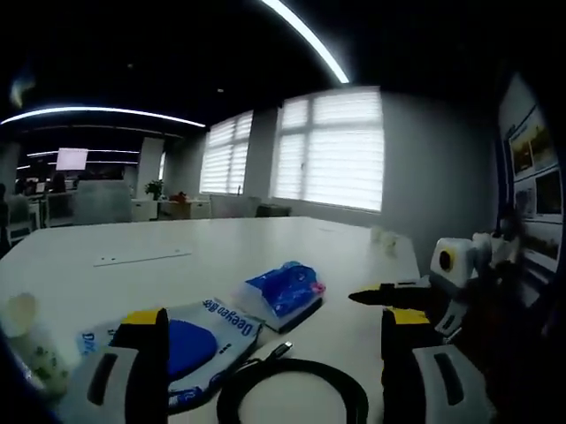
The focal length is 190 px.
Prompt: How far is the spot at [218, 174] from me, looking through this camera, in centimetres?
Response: It's about 354 cm away.

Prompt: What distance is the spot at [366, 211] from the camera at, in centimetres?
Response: About 183 cm.

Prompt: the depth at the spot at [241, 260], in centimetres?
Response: It's about 45 cm away.

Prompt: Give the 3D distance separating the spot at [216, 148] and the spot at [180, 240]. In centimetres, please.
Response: Approximately 375 cm.

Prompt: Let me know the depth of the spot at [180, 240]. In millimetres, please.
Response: Roughly 486 mm from the viewpoint.

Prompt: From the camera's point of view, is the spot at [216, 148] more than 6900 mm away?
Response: no

